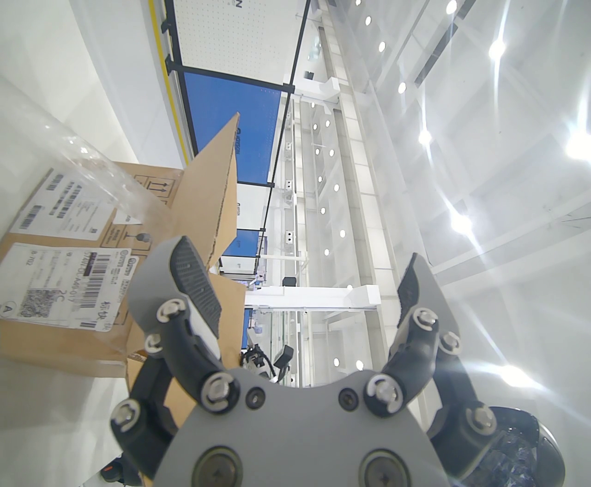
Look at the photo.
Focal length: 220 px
Need depth of pixel x=153, y=74 from the camera. Roughly is fine. Reply in plain English.
It's 6ft away.
Find the real distance, not the image one, between pixel x=243, y=190 and the ceiling at x=461, y=138. Roughly is fine. Reply in plain English.
~14ft
How far does the ceiling at x=461, y=138 lie from the point of view of this shot? Roughly is fine. Reply in plain English.
Approximately 14ft.
